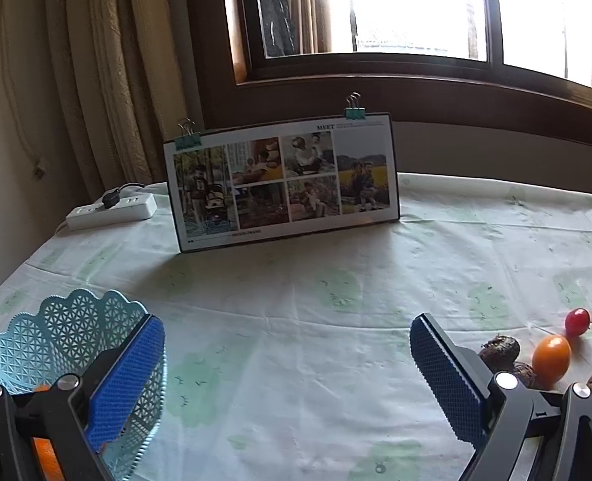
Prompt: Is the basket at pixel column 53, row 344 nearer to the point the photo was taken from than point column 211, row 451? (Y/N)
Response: N

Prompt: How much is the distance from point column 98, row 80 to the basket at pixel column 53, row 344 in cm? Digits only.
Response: 71.2

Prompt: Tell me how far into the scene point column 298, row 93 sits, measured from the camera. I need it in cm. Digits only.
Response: 71.4

